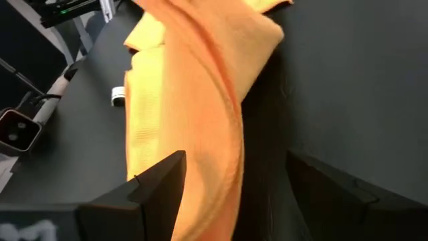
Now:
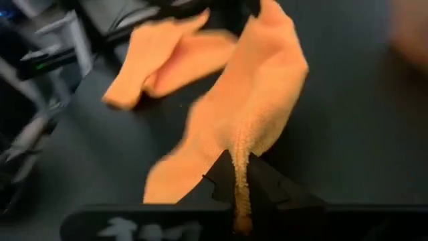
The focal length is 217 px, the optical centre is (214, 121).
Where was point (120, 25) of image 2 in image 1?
out of view
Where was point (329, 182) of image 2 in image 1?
[375, 155]
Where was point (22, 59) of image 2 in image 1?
[47, 2]
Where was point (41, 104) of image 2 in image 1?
[69, 55]
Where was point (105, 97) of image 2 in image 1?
[125, 44]
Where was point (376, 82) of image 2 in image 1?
out of view
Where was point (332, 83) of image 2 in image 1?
[394, 38]
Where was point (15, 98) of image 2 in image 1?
[47, 49]
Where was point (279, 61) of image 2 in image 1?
out of view
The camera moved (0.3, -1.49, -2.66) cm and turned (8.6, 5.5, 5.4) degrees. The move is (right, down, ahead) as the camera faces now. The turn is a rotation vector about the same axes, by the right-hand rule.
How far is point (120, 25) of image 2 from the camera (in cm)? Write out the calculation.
Match in image 1: out of view, so can't triangulate
Depth by eye ≈ 60.6 cm
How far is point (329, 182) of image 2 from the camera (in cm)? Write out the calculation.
Match in image 1: (375, 155)
Lens distortion: small
Without the rotation = (375, 155) rotated by (-8.6, -5.5, -5.4) degrees = (353, 172)
Disparity in x = 353 − 329 = 24 px
Pixels from centre = 353 − 214 = 139 px
Depth = (focal length × move right − pixels from centre × move ahead) / disparity = (217 × 0.3 − 139 × (-2.66)) / 24 = (65.1 − (-369.74)) / 24 = 434.84 / 24 = 18.1 cm
